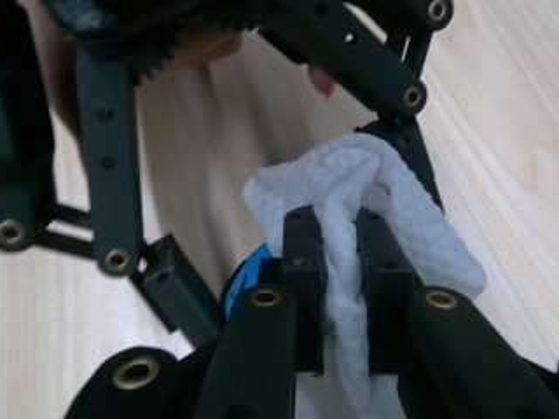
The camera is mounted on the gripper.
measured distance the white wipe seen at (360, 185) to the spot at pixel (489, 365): 4.5 centimeters
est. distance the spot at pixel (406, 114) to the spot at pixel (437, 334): 6.4 centimeters
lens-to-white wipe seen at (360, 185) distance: 8.5 centimeters
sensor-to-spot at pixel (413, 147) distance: 10.5 centimeters
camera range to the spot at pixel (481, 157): 15.2 centimeters
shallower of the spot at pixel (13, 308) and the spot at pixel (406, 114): The spot at pixel (406, 114)
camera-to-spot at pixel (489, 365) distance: 5.0 centimeters
